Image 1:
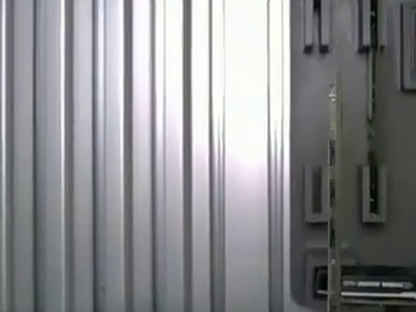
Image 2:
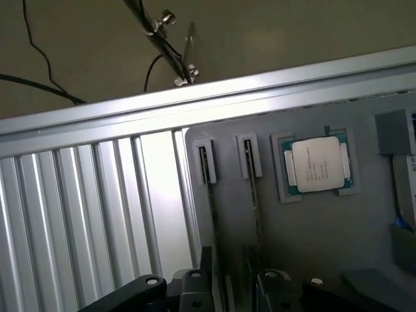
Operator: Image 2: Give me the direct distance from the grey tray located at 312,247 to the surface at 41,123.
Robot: 27.8 centimetres
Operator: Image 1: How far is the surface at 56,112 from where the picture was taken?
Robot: 40.2 centimetres
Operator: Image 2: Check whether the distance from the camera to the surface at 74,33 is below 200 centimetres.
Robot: yep
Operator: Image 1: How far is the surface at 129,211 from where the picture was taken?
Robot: 39.5 centimetres
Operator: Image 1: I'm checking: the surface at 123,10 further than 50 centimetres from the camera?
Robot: nope
